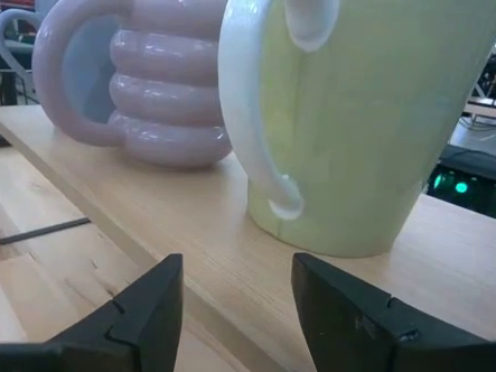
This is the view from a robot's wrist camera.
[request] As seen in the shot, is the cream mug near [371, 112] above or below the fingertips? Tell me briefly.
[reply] In the shot, the cream mug near [371, 112] is above the fingertips.
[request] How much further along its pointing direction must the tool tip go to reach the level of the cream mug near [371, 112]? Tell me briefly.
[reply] 0.037m ahead.
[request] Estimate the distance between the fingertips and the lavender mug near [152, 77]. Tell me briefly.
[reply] The lavender mug near [152, 77] is 0.145m away.
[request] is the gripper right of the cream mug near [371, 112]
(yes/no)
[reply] no
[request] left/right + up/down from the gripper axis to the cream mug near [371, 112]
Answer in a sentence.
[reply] It's 0.049m to the right and 0.040m up in the gripper's frame.
